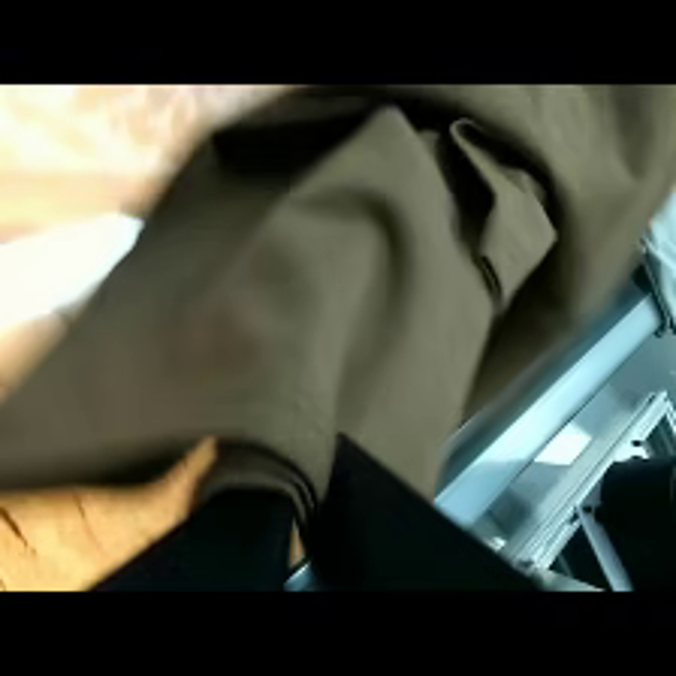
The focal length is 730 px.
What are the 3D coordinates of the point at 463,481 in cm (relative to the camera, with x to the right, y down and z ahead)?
(12.6, 11.2, 61.6)

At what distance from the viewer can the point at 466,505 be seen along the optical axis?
0.611 m

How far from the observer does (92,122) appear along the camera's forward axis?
48.5 centimetres

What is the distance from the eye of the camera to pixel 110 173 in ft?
1.587

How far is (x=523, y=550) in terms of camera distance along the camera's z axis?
0.623 m

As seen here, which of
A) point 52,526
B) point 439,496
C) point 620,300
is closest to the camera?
point 52,526

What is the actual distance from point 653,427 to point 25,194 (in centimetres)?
67.0

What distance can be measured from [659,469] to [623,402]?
0.148 metres

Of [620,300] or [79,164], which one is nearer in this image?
[79,164]

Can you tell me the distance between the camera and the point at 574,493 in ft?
2.244

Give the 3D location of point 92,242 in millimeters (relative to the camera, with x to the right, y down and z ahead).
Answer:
(-145, -69, 471)

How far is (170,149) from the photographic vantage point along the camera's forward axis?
1.685 ft

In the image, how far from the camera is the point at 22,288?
17.02 inches

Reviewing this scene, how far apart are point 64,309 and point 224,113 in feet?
0.668

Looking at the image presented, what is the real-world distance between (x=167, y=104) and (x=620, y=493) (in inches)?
20.72

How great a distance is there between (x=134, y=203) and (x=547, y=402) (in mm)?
448

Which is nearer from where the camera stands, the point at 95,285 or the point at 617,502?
the point at 95,285

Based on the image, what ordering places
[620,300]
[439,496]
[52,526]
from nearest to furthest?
[52,526], [439,496], [620,300]

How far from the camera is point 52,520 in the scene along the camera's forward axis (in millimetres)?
414

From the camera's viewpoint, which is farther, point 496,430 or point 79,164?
point 496,430

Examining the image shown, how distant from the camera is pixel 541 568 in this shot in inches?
23.85

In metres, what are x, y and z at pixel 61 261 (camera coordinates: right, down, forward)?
(-0.159, -0.056, 0.457)

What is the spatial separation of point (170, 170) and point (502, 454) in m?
0.379
